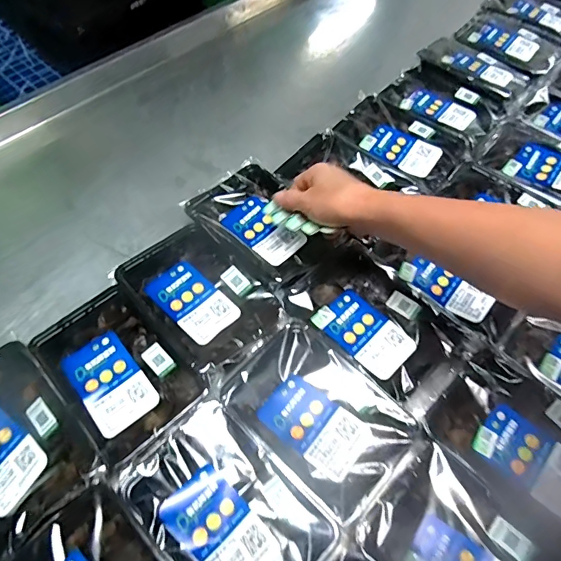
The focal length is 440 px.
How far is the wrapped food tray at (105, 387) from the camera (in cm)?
45.8
